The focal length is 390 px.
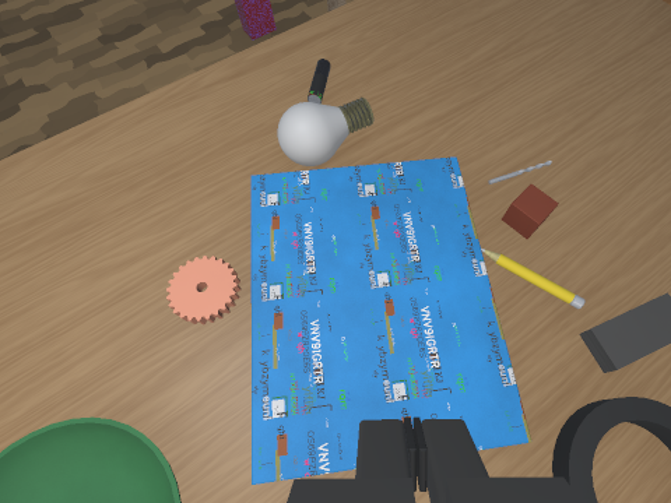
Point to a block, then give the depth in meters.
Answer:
(636, 333), 0.266 meters

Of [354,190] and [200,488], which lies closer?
[200,488]

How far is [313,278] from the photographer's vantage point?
29.7cm

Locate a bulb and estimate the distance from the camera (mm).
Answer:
(320, 129), 324 mm

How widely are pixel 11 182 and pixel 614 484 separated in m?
0.534

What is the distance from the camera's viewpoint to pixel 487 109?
0.383 metres

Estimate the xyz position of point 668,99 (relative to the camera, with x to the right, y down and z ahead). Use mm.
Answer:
(347, -158, 375)

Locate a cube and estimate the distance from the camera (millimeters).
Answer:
(529,211), 302 millimeters

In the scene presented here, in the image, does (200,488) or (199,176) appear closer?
(200,488)

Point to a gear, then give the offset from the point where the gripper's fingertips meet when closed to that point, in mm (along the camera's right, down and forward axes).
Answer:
(195, 282), offset (-128, -27, 206)

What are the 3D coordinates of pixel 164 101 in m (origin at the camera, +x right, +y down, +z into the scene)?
(-0.167, -0.149, 0.412)

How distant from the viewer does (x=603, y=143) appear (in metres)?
0.357

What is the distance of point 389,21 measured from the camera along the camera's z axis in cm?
44.5

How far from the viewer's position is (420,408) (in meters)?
0.254

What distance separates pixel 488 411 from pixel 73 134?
1.420 feet

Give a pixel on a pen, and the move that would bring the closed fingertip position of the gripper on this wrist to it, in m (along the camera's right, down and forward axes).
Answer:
(536, 280), offset (0.138, -0.029, 0.189)

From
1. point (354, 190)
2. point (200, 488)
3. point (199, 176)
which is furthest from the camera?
point (199, 176)

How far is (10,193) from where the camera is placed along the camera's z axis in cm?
37.6

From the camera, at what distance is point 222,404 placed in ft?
0.942

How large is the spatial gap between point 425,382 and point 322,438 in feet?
0.248

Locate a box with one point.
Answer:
[371, 315]

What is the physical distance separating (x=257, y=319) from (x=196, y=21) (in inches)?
76.76

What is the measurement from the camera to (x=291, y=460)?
248 millimetres
